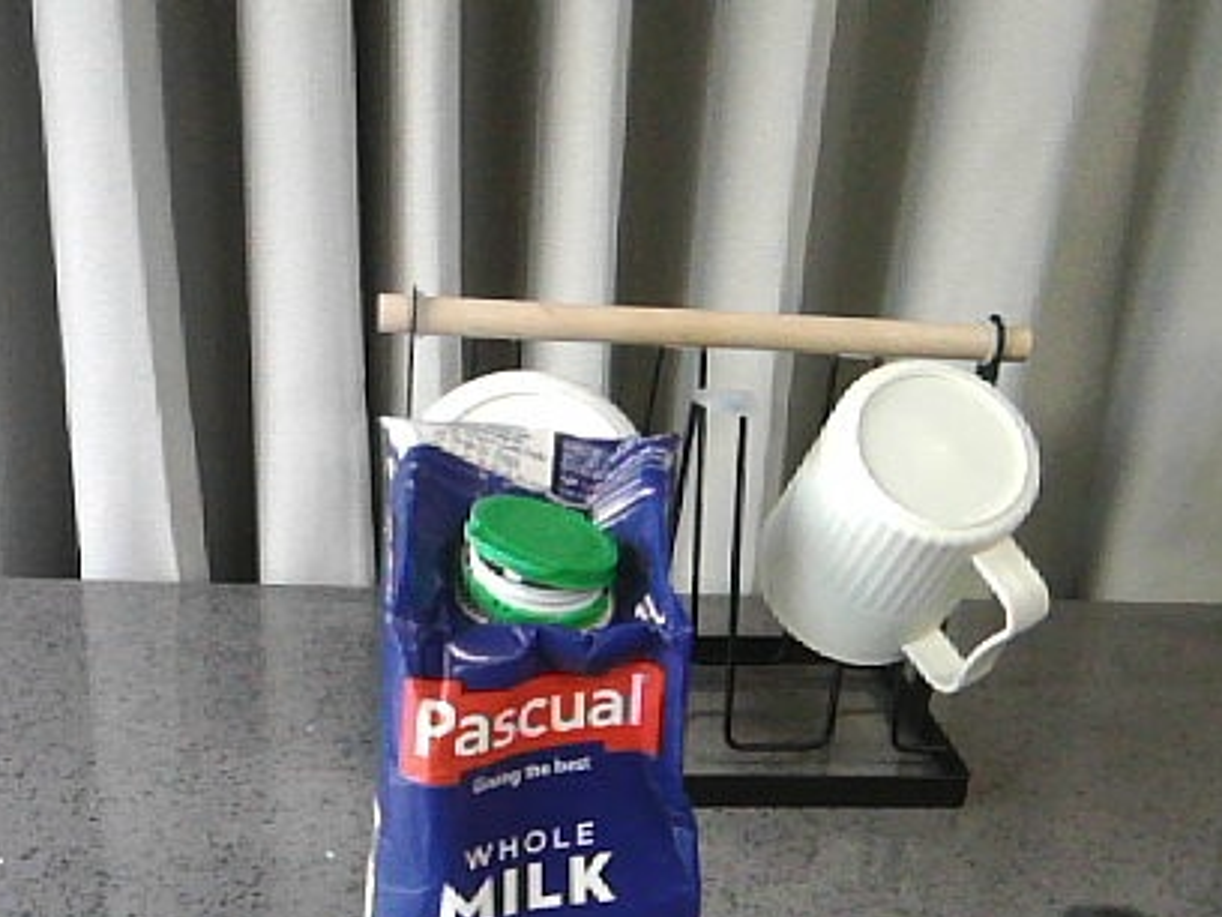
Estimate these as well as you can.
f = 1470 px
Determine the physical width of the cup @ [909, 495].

10 centimeters

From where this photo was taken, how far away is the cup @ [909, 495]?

50 centimeters

